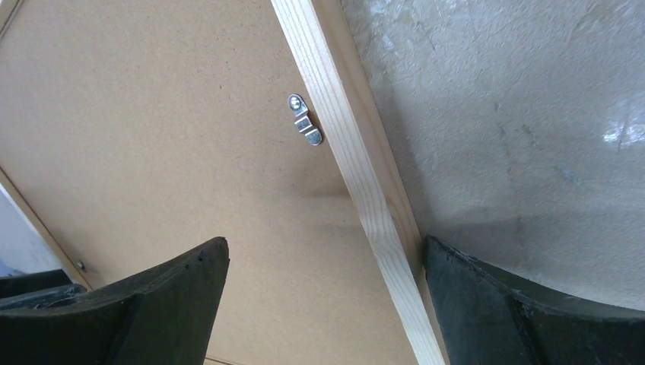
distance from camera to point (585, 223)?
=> 4.6in
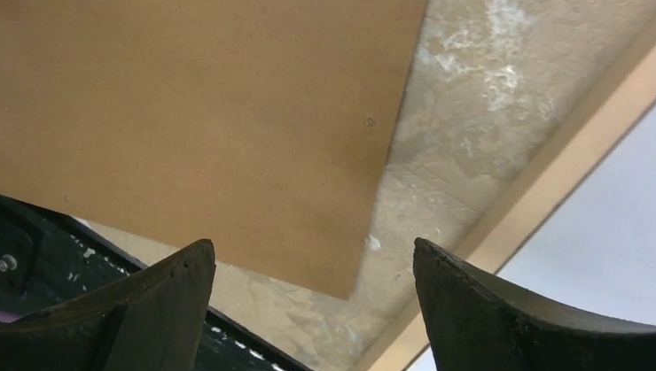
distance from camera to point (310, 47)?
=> 7.5in
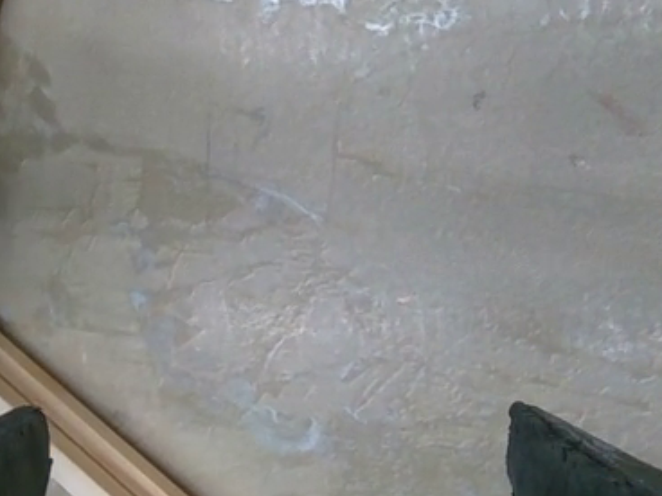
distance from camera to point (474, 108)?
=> 8.5in
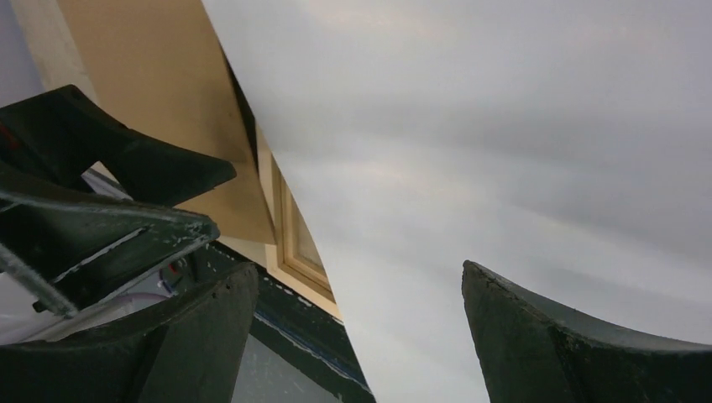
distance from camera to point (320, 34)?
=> 8.7in
